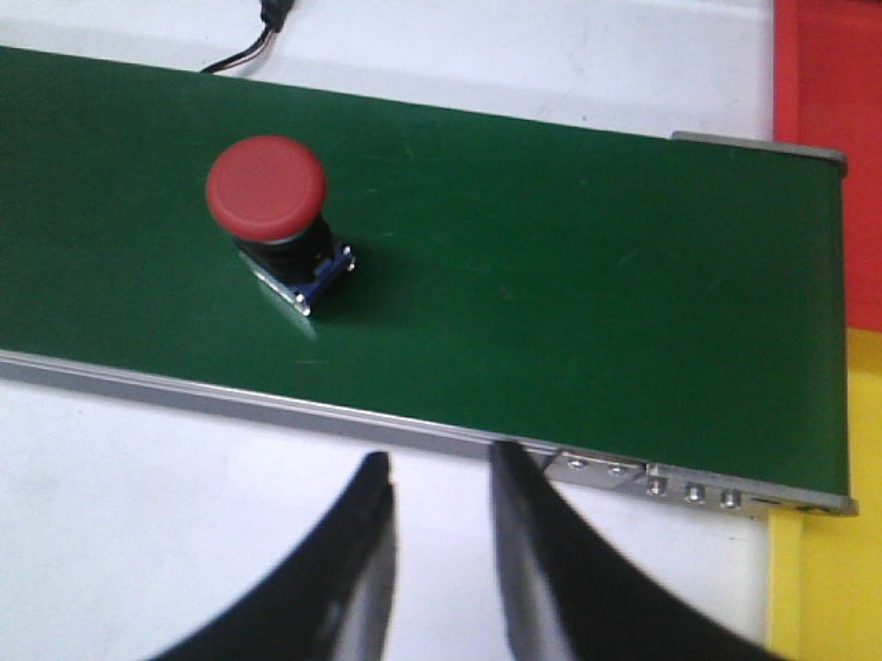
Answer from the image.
Prompt: Would cropping away the left half of this picture keep the part of the red tray at pixel (828, 40) in view?
Response: Yes

Prompt: Were the red button at pixel (265, 186) dragged directly away from the gripper, would it drift left or right in this view?
Response: Left

